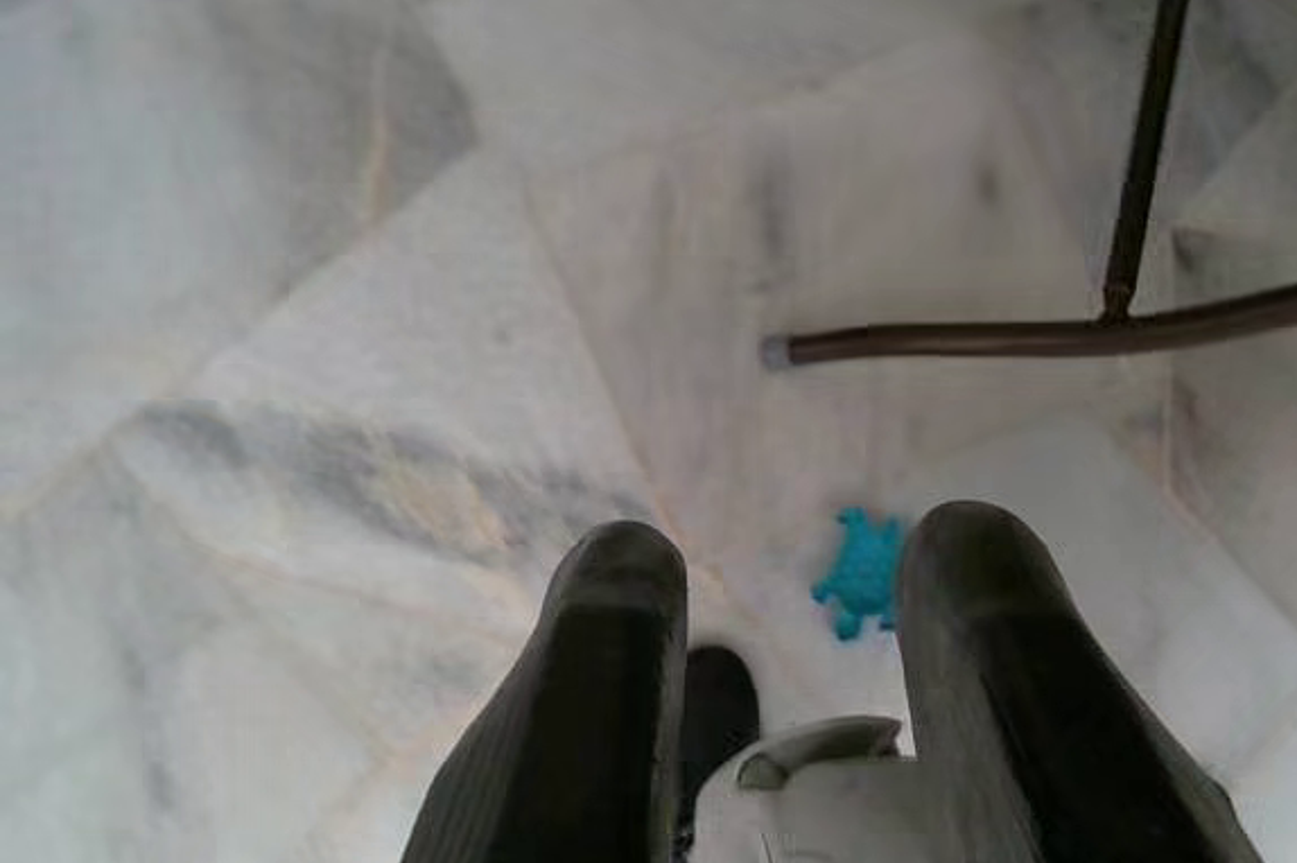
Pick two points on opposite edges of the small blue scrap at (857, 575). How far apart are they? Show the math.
Actual size ≈ 8.9 cm
Edge pixels: (848, 639), (867, 512)
Size in the image = sqrt((867 - 848)^2 + (639 - 512)^2) = 128 px
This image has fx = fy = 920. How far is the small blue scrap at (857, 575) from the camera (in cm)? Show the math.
Depth = focal length * actual size / size in the image = 920 * 8.9 / 128 = 64.0 cm
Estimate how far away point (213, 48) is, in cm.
69.2
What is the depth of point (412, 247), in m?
0.664
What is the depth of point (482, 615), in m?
0.626
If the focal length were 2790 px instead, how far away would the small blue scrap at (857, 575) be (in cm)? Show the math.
Depth = focal length * actual size / size in the image = 2790 * 8.9 / 128 = 194.0 cm
